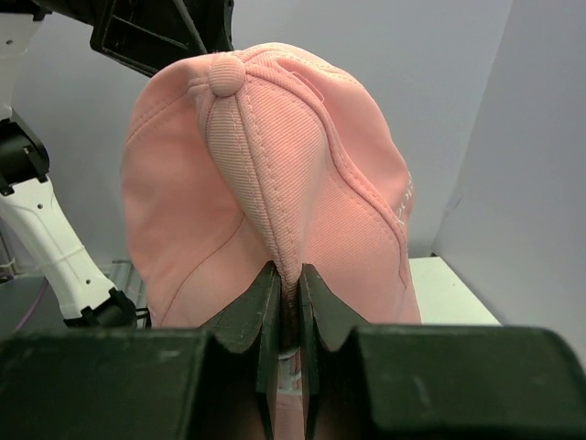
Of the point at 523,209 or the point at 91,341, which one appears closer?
the point at 91,341

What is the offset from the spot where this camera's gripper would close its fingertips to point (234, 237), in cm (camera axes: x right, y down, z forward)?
(-2.3, -1.0, 1.6)

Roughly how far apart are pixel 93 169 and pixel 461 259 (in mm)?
863

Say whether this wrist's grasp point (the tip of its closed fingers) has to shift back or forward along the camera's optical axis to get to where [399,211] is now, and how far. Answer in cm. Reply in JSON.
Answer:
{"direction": "forward", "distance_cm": 3.6}

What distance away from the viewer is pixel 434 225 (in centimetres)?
97.6

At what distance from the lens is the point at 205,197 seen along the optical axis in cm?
17.2

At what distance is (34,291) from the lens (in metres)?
0.723

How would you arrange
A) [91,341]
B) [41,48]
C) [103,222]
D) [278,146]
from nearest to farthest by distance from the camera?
[91,341] < [278,146] < [41,48] < [103,222]

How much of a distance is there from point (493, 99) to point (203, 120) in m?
0.830

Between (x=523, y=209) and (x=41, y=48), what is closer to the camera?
(x=41, y=48)

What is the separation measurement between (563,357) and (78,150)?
802 mm

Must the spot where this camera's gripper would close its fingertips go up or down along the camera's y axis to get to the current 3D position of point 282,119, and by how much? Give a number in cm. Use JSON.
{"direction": "up", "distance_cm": 5.5}

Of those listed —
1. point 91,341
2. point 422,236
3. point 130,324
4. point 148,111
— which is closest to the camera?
point 91,341

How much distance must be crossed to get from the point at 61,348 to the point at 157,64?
24.9cm

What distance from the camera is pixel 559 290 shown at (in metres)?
0.643

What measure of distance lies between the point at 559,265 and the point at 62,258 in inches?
31.90

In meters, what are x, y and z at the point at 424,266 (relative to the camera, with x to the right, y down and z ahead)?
(0.345, 0.123, 0.932)

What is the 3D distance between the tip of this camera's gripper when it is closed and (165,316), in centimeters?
8.1

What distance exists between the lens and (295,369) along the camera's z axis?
0.458 ft

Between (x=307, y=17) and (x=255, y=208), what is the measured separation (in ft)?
2.116

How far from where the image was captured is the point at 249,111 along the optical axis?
0.128 meters

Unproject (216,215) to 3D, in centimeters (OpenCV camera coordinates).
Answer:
(-3.5, -0.1, 17.1)

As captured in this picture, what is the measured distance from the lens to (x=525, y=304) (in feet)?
2.346

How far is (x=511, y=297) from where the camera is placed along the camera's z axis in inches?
29.52

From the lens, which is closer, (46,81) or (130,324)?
(130,324)

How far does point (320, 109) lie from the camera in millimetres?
140

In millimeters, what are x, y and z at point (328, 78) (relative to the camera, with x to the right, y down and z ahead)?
(15, -57, 146)
